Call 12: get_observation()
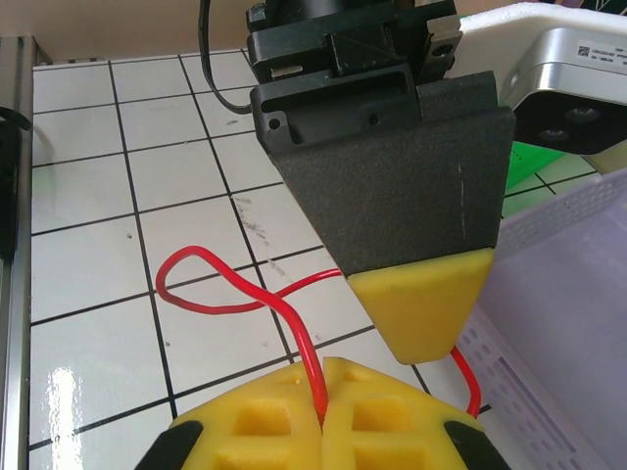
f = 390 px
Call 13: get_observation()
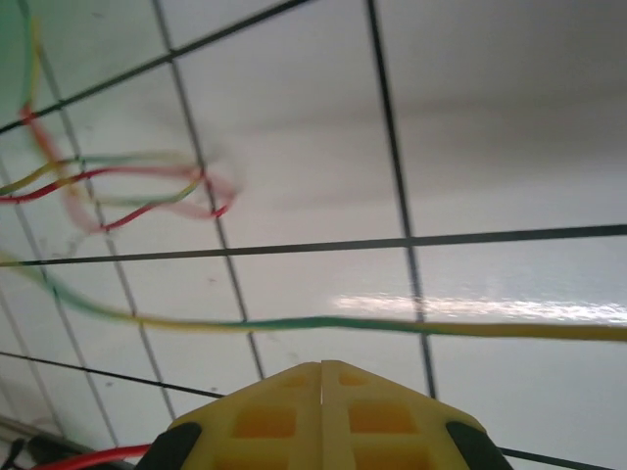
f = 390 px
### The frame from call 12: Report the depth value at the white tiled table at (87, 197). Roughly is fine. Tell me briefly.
16 in.

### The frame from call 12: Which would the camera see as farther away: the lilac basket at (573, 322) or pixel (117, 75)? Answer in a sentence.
I think pixel (117, 75).

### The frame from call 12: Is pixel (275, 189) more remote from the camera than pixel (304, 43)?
Yes.

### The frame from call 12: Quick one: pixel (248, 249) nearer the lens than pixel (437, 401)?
No.

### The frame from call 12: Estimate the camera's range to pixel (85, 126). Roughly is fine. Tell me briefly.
Roughly 19 in from the viewpoint.

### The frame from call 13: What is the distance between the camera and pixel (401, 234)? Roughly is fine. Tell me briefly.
6 in or so.

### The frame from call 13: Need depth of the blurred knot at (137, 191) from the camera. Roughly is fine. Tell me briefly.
Looks like 9 in.

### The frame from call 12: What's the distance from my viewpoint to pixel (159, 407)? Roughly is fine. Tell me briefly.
12 in, roughly.

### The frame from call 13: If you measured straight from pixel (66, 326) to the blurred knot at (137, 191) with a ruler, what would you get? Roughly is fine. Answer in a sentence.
I get 7 in.

